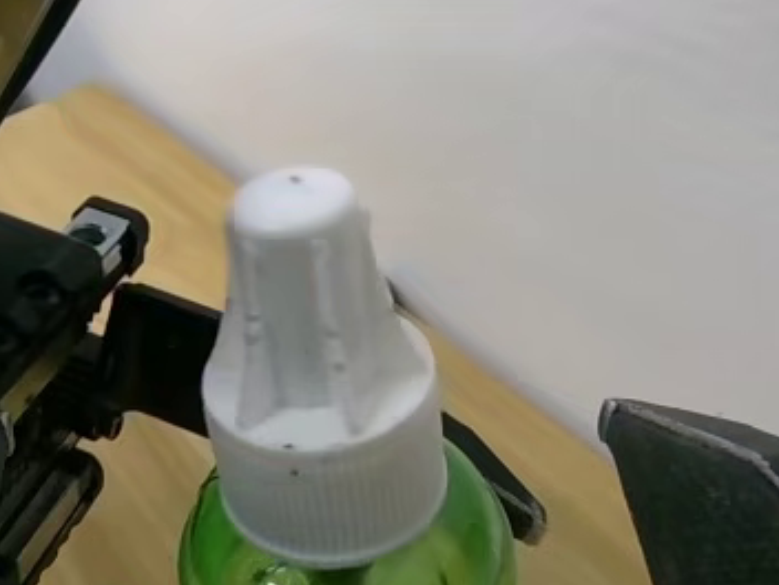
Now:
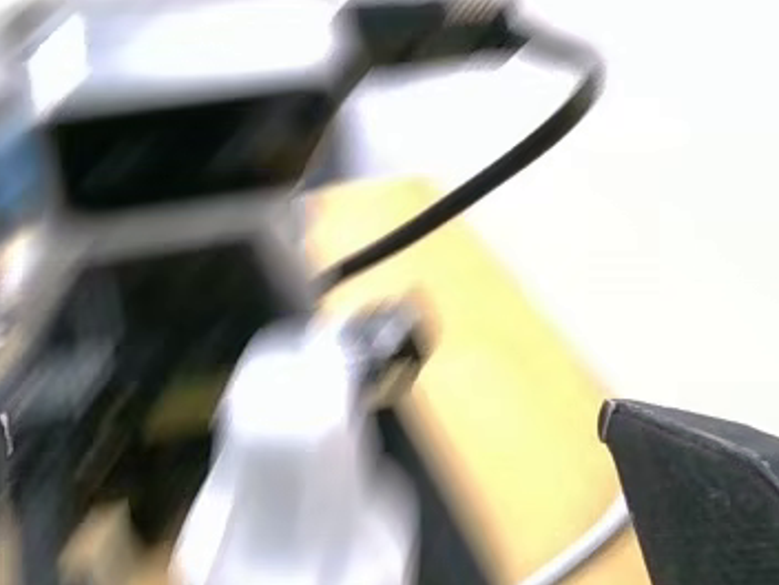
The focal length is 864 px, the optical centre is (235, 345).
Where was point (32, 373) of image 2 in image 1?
moved
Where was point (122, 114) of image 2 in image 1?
moved
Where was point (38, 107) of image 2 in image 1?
moved
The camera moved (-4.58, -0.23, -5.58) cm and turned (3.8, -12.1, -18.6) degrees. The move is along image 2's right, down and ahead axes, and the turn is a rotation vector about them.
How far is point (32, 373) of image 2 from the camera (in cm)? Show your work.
In image 1: it moved, so can't triangulate
Depth by eye ≈ 14.0 cm
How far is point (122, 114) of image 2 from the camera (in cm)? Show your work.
In image 1: it moved, so can't triangulate
Depth by eye ≈ 11.2 cm
